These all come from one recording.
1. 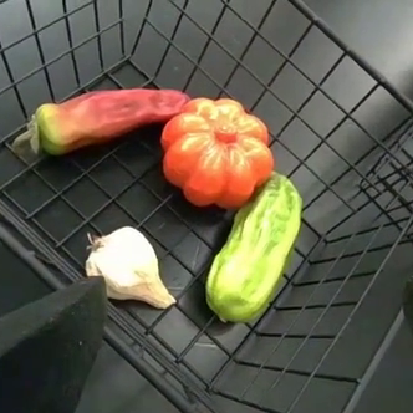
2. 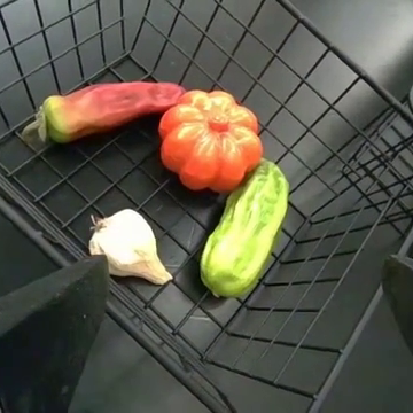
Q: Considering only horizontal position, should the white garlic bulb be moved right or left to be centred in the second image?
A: right
